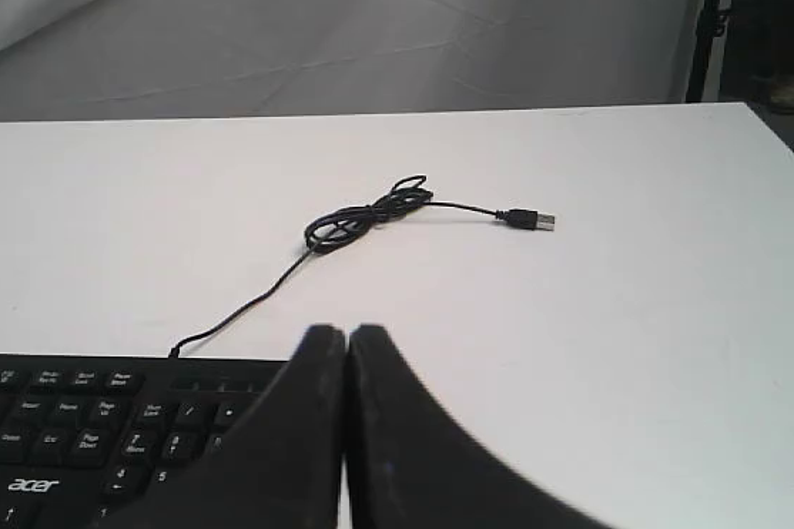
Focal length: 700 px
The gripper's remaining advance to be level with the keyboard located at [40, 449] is 17.0 cm.
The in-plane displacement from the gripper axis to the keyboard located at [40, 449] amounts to 13.6 cm left and 14.2 cm down.
